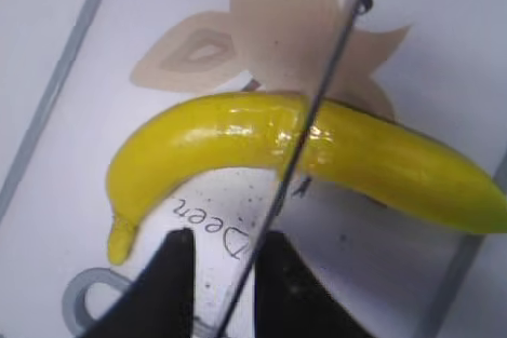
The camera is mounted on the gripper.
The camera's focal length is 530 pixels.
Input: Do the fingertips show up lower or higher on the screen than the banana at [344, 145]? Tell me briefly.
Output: In the photo, the fingertips appear lower than the banana at [344, 145].
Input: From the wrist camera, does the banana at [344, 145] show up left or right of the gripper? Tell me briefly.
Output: Right.
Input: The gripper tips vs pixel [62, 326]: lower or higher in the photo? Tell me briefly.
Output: In the photo, the gripper tips appear higher than pixel [62, 326].
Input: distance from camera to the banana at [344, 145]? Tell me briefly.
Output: Looks like 8.6 in.
